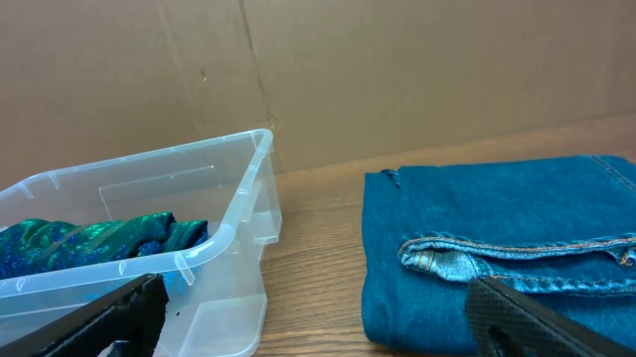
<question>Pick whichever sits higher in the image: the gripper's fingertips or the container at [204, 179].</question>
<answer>the container at [204, 179]</answer>
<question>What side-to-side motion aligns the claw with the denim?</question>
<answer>right 20.3 cm</answer>
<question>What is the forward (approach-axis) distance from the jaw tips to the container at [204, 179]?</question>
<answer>36.0 cm</answer>
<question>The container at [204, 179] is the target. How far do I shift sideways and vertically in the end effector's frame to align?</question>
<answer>left 16.7 cm, down 13.1 cm</answer>
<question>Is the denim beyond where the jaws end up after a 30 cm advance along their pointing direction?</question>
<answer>nope</answer>
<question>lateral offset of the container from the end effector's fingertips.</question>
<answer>left 16.7 cm</answer>
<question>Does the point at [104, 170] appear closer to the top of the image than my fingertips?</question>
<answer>yep</answer>
